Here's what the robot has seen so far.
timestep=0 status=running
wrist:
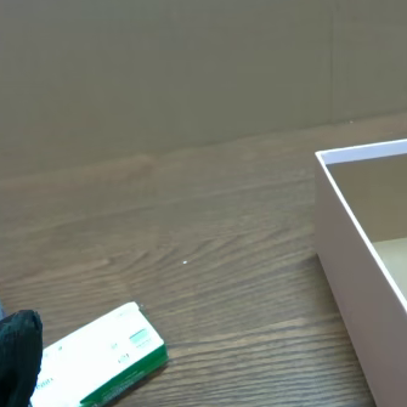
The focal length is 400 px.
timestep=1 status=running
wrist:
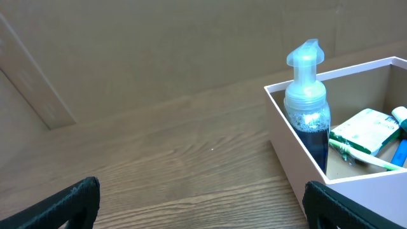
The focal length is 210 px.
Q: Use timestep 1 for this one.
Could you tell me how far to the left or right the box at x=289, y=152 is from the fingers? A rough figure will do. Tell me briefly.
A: Roughly 0.10 m to the right.
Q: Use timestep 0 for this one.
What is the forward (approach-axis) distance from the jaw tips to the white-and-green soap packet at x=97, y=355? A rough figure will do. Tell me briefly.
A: 0.12 m or so.
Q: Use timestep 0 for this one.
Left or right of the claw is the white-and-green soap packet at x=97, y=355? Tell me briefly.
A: Should be left.
